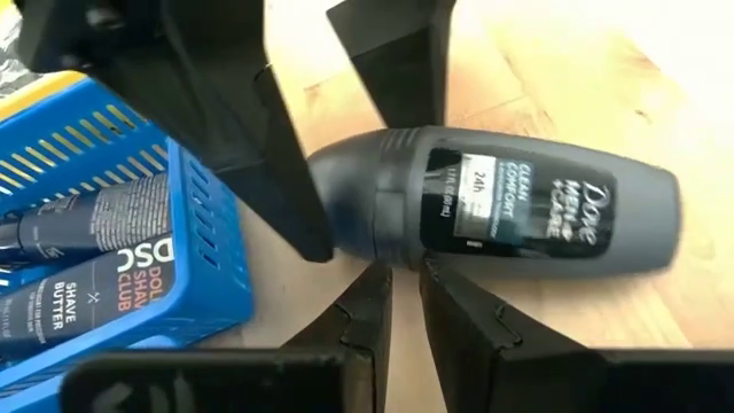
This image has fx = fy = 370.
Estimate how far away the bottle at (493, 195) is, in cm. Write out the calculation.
Real size ≈ 4.1 cm
Edge pixels: (486, 275), (500, 133)
Apparent size = √((500 − 486)² + (275 − 133)²) = 143 px
Distance from the camera = focal length × real size / apparent size = 370 × 4.1 / 143 = 10.6 cm
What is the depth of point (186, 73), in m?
0.072
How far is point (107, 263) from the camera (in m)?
0.152
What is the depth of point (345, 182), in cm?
11.2
